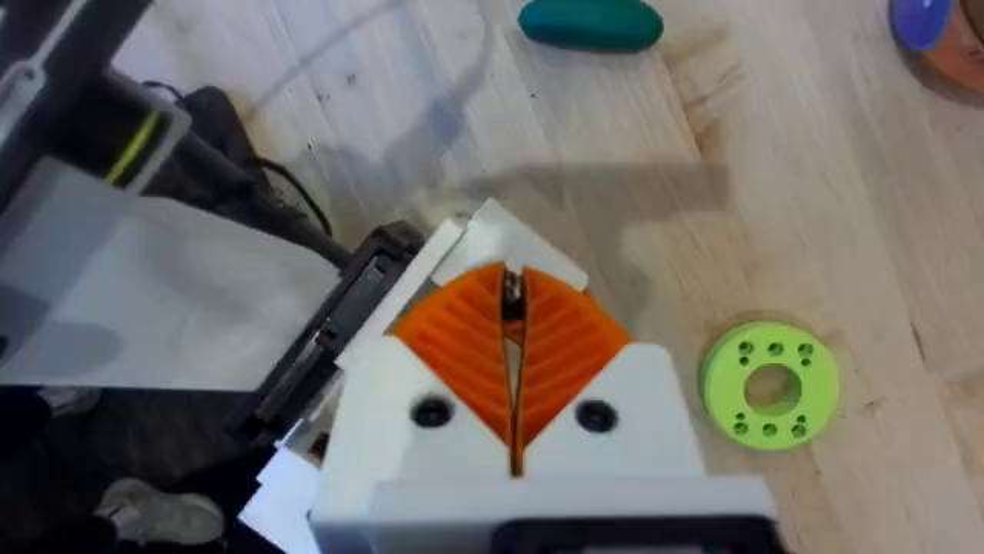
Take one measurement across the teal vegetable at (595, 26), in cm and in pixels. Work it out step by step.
True size: about 9.0 cm
Opposite edges: (520, 26), (663, 26)
Size in pixels = 663 - 520 = 143 px
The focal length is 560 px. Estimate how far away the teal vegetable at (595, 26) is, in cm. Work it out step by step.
Distance from the camera = focal length * true size / size in pixels = 560 * 9.0 / 143 = 35.2 cm
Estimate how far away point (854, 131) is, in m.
0.369
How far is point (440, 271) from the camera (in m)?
0.213
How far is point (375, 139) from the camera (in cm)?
39.9
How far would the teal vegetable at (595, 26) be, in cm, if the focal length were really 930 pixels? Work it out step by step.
Distance from the camera = focal length * true size / size in pixels = 930 * 9.0 / 143 = 58.5 cm
